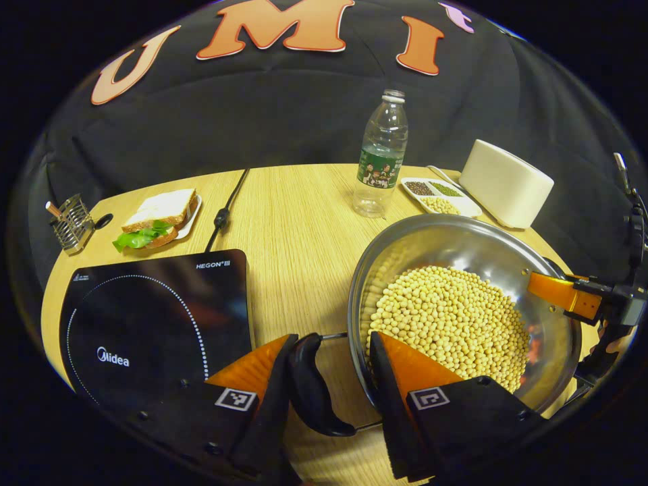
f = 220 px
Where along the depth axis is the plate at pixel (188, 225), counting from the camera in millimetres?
280 millimeters
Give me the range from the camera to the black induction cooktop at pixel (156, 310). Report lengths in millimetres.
130 millimeters
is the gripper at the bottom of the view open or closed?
Partly open
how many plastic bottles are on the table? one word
One
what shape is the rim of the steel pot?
Round
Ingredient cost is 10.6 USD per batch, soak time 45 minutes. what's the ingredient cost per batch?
10.6 USD
